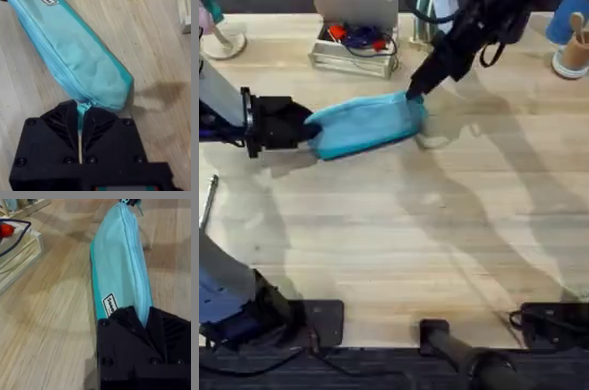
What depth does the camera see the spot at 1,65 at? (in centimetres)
34.8cm.

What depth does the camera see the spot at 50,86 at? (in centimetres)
32.1cm.

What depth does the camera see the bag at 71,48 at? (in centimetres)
23.1cm.

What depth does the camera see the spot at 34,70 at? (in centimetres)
32.8cm.

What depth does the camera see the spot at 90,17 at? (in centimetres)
29.5cm.

